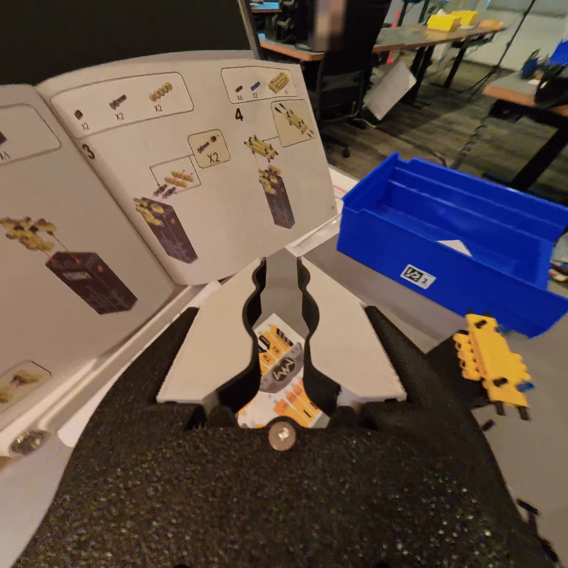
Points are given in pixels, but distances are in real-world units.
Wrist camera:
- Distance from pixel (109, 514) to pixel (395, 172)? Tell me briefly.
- Straight line: 21.8 in.
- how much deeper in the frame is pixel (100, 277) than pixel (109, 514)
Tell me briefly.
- Something like 3.9 in.
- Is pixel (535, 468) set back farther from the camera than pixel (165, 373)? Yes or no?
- yes
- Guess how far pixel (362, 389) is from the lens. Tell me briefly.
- Estimated at 2.6 in.
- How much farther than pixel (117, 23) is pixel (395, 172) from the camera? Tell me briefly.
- That's about 13.3 in.
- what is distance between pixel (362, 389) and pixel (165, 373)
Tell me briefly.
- About 2.2 in, straight-line.
